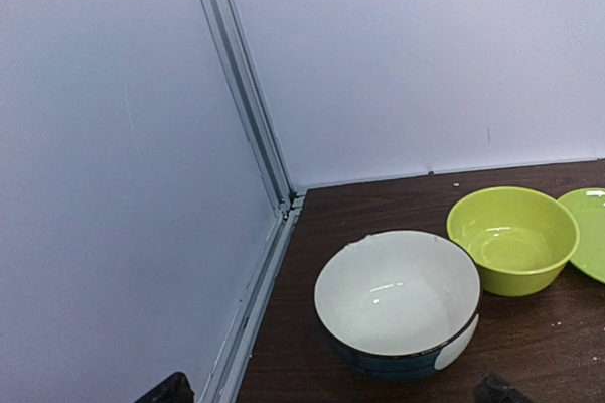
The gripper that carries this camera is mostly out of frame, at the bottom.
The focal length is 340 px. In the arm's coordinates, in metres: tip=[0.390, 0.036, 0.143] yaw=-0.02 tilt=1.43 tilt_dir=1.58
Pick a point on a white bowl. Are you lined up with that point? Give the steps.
White bowl: at (399, 292)
Spot straight below the gripper: below the picture
Gap right in the picture ≈ 0.029 m
Gap up in the picture ≈ 0.137 m
Picture right, in the arm's axes = (cos(yaw), sin(yaw)) = (cos(-0.02), sin(-0.02)) = (1.000, -0.020)
Picture up, in the arm's axes = (-sin(yaw), cos(yaw)) = (0.020, 1.000)
Move = gap right · picture right + gap up · picture up = 0.029 · (1.000, -0.020) + 0.137 · (0.020, 1.000) = (0.032, 0.136) m
Goal = tip + move = (0.390, 0.036) + (0.032, 0.136) = (0.422, 0.172) m
Length of the move = √(0.032² + 0.136²) = 0.140 m
Lined up (within 0.02 m)? 0.140 ≥ 0.02, so no
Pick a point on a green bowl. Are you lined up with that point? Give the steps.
Green bowl: at (517, 232)
Spot straight below the gripper: below the picture
Gap right in the picture ≈ 0.155 m
Gap up in the picture ≈ 0.190 m
Picture right, in the arm's axes = (cos(yaw), sin(yaw)) = (cos(-0.02), sin(-0.02)) = (1.000, -0.020)
Picture up, in the arm's axes = (-sin(yaw), cos(yaw)) = (0.020, 1.000)
Move = gap right · picture right + gap up · picture up = 0.155 · (1.000, -0.020) + 0.190 · (0.020, 1.000) = (0.159, 0.187) m
Goal = tip + move = (0.390, 0.036) + (0.159, 0.187) = (0.549, 0.223) m
Length of the move = √(0.159² + 0.187²) = 0.245 m
Lined up (within 0.02 m)? 0.245 ≥ 0.02, so no
